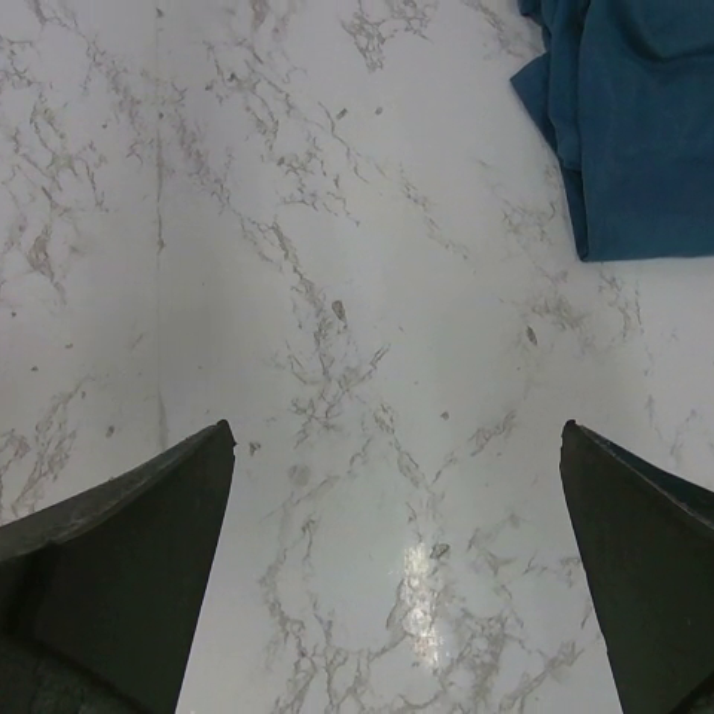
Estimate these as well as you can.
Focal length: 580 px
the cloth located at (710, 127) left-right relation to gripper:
right
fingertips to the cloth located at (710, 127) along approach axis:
32.3 cm
